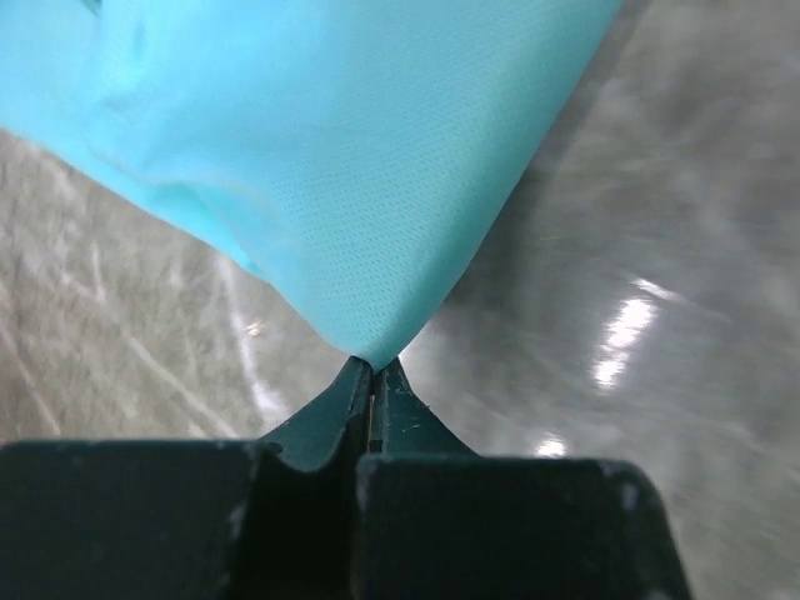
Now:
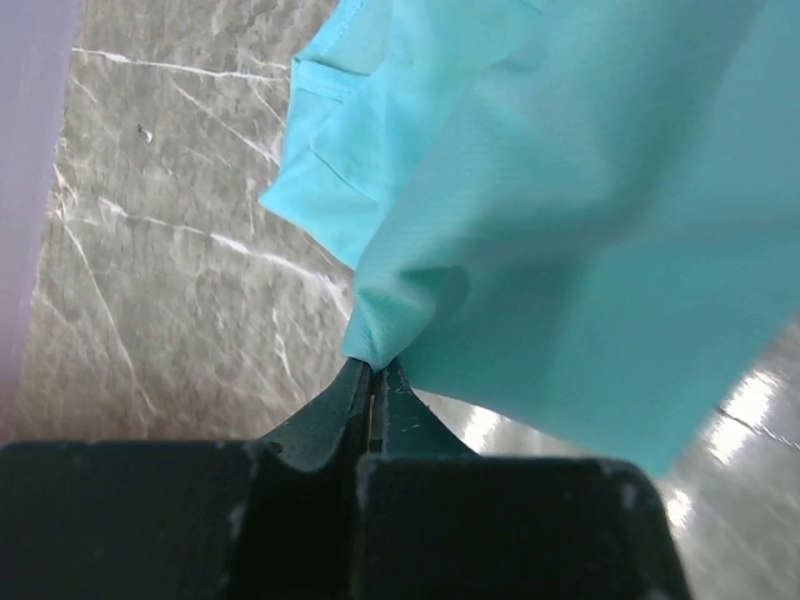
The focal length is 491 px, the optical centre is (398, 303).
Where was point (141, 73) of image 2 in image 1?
out of view
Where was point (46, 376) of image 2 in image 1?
out of view
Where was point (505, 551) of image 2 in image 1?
on the gripper
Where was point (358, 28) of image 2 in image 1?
out of view
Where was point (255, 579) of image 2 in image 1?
on the gripper
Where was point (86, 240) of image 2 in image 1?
out of view
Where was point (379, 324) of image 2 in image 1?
moved
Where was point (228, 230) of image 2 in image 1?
out of view
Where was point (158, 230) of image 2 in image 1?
out of view
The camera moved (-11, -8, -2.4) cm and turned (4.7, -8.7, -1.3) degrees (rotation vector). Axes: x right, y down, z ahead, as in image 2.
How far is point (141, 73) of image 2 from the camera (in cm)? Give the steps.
In image 1: out of view, so can't triangulate
Depth by eye ≈ 31.9 cm
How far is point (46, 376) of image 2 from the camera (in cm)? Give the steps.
In image 1: out of view, so can't triangulate
Depth by eye ≈ 40.5 cm
